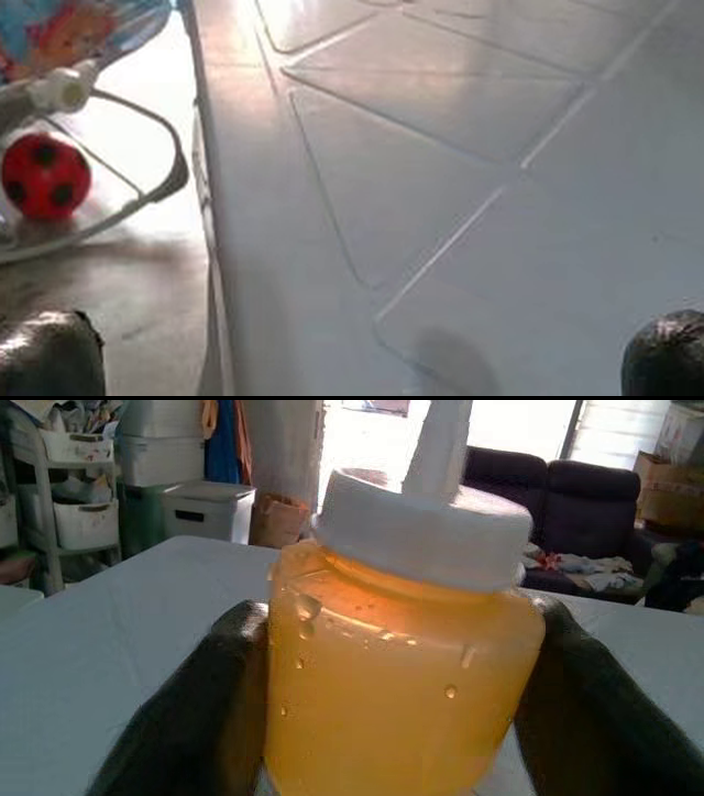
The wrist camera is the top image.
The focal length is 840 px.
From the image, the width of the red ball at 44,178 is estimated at 14.1 centimetres.
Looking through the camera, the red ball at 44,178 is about 131.0 centimetres away.
